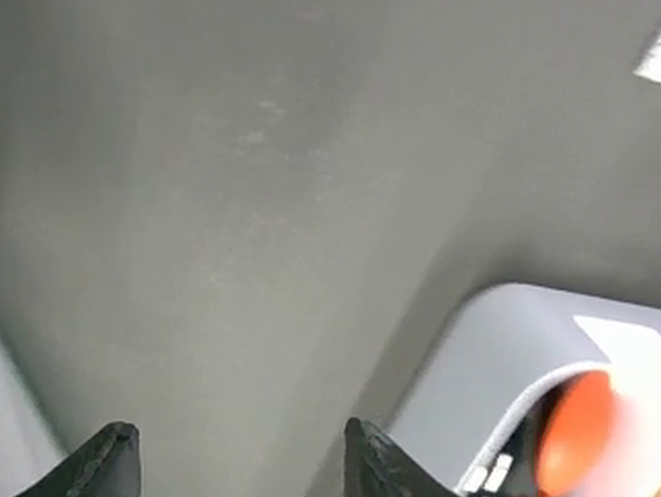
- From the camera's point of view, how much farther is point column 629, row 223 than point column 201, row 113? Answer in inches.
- ~2.5 inches
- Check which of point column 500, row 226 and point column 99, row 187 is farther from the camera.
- Point column 500, row 226
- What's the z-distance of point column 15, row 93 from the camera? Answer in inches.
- ~6.3 inches
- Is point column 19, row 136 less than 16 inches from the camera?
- Yes
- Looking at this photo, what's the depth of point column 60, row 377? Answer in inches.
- ~7.9 inches
